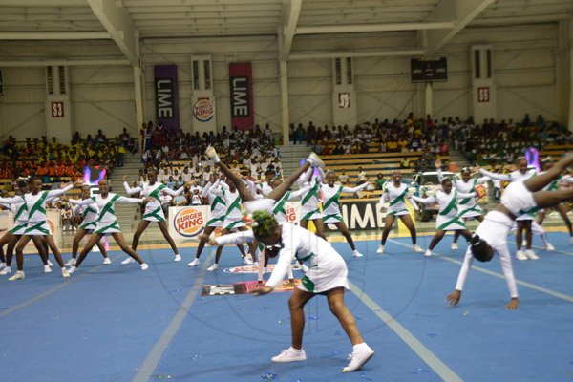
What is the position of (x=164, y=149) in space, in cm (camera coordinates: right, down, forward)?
(-607, -207, 2838)

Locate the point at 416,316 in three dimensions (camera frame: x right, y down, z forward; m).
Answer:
(1.53, 1.47, 6.68)

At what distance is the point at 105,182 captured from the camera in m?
11.5

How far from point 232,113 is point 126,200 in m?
20.2

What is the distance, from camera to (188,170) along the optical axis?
2452 centimetres

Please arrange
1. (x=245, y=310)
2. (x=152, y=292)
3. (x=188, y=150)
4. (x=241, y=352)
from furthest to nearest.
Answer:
(x=188, y=150), (x=152, y=292), (x=245, y=310), (x=241, y=352)

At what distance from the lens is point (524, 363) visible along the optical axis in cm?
481

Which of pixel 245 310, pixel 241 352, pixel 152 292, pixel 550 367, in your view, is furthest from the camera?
pixel 152 292

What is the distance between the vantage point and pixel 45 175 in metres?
25.3

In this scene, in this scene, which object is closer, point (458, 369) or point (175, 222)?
point (458, 369)

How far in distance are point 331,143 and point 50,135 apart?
49.9 feet

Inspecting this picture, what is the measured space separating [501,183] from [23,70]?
25250 mm

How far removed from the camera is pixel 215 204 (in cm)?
1195

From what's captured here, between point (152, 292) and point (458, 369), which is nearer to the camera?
point (458, 369)

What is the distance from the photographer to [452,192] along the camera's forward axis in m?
11.9

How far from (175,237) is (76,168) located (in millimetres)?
10903

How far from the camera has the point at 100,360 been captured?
5.35 metres

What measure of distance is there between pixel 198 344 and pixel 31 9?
23573 millimetres

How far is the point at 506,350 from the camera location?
17.0ft

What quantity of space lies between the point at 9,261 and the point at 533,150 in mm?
20114

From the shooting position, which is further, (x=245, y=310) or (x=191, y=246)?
(x=191, y=246)

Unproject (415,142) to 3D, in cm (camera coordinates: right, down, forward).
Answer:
(630, -235, 2772)

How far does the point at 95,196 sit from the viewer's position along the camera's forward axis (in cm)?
1165
